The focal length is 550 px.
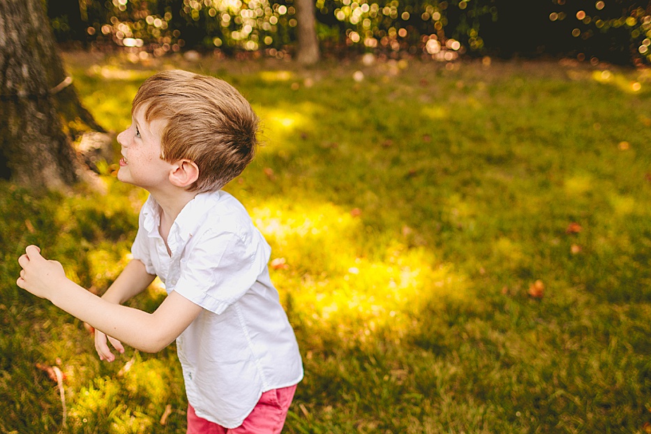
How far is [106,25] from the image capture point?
21.7 feet

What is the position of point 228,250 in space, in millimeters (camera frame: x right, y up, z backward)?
(-256, -88, -1430)

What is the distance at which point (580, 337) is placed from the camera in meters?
2.86

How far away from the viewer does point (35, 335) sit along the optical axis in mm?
2532

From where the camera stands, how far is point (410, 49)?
24.6 ft

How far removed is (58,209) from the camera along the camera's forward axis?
128 inches

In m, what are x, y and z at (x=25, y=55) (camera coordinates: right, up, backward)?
(-1.81, 0.97, -3.25)

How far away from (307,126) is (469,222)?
1.83m

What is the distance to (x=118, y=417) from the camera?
2.23 m

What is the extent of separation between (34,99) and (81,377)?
1.85m

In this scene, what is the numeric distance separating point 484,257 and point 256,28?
15.3 ft

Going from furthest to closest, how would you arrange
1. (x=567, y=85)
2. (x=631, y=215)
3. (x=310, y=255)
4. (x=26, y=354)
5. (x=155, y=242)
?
(x=567, y=85), (x=631, y=215), (x=310, y=255), (x=26, y=354), (x=155, y=242)

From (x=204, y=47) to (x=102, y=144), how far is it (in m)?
3.52

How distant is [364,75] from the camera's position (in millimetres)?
6492

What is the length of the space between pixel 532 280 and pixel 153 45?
564 cm

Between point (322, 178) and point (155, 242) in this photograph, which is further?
point (322, 178)

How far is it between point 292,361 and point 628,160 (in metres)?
4.04

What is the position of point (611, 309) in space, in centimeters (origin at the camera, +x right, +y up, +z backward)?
(157, -51, -305)

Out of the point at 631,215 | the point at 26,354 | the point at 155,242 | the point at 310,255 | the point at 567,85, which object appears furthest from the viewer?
the point at 567,85

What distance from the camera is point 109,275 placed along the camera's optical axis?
2.89m

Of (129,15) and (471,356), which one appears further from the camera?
(129,15)

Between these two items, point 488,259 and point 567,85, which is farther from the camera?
point 567,85

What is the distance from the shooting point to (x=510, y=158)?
4658 mm
